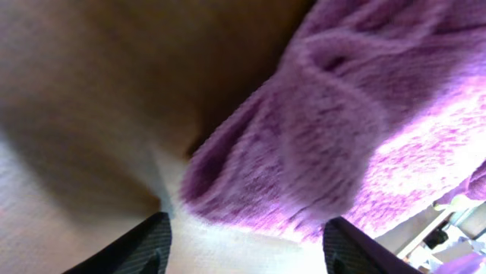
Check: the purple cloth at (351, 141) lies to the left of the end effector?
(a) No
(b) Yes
a
